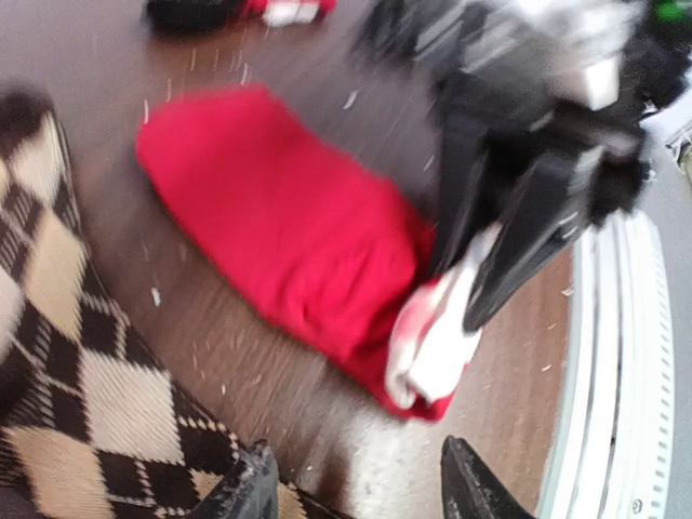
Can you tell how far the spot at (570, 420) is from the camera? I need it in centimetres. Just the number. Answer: 16.6
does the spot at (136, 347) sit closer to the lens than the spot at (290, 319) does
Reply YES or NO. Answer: YES
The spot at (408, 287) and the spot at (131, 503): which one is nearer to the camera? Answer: spot at (131, 503)
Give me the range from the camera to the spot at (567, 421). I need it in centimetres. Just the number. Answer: 16.5
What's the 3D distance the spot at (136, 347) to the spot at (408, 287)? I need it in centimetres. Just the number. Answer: 11.3
